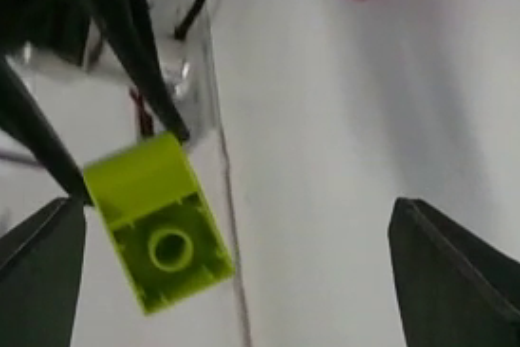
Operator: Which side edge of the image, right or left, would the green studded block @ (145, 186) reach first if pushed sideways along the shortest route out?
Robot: left
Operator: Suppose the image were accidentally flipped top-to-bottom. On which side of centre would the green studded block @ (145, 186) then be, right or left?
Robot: left
